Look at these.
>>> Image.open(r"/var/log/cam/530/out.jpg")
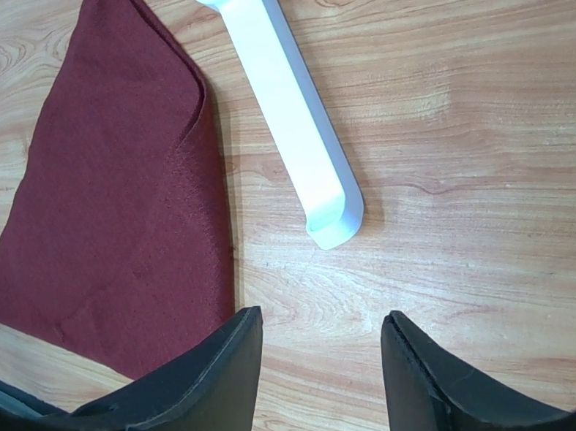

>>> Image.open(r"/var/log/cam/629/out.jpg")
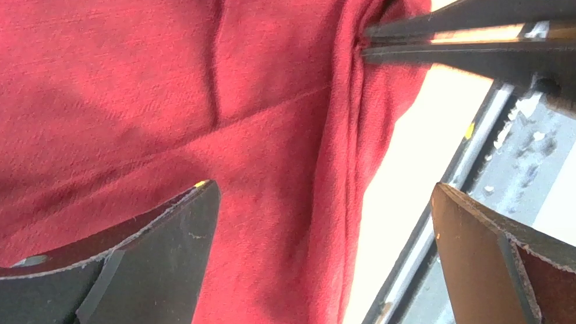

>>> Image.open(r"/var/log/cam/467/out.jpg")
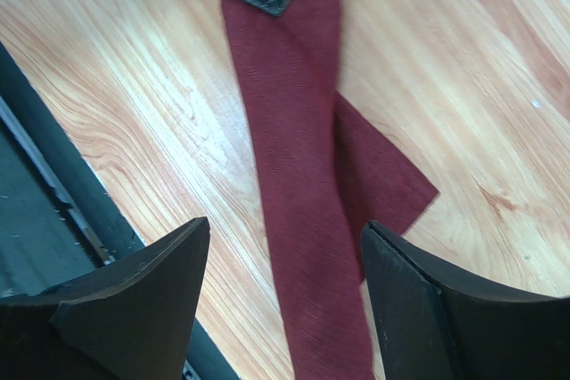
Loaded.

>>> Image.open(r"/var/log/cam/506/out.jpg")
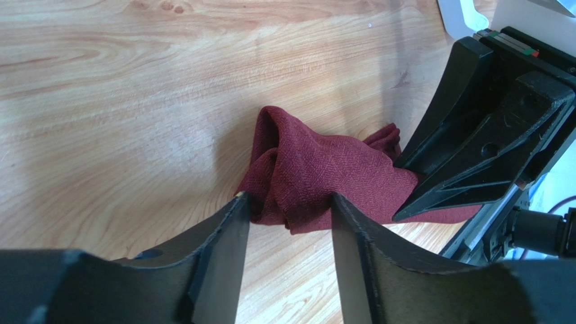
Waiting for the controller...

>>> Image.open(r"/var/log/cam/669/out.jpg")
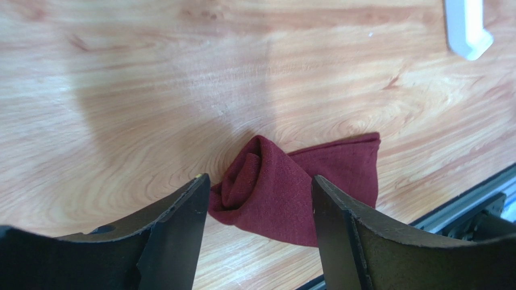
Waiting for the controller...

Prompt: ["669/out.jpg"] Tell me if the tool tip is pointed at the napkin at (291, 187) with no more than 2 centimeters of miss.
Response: nope

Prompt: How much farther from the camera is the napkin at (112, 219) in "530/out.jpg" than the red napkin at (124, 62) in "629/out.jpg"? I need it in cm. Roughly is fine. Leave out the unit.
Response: 28

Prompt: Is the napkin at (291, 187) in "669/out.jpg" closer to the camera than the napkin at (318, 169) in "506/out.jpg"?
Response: nope

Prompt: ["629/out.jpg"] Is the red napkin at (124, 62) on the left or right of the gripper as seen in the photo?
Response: left

